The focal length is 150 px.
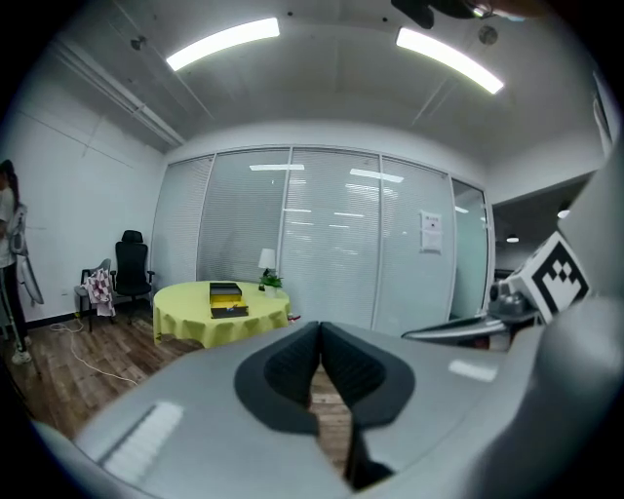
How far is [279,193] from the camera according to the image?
62.26 inches

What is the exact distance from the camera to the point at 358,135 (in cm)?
160.2

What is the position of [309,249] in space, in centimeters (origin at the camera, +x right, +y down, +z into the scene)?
(-4.9, 1.3, 154.2)

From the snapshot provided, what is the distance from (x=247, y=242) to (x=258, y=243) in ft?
0.465

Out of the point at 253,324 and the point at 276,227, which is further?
the point at 276,227

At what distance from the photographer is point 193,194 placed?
1.591 metres

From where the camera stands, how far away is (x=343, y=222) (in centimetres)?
155.3

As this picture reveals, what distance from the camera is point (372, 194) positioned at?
156.5cm

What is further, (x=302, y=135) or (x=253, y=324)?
(x=302, y=135)

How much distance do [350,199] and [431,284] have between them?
4.701ft

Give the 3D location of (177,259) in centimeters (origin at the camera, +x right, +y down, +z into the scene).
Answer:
(-181.7, 14.7, 154.6)

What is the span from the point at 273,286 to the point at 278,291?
0.730 ft

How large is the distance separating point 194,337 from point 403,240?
1953 mm

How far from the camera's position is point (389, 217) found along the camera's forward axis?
1545 millimetres

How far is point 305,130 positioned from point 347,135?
0.549 m

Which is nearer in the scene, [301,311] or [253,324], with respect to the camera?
[253,324]

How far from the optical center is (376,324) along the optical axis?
148.5cm

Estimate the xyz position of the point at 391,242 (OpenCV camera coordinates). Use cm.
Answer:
(86.1, -7.3, 153.2)

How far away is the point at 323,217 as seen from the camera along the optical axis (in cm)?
155.8

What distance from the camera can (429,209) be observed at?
1547 millimetres

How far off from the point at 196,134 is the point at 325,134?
2.085 metres
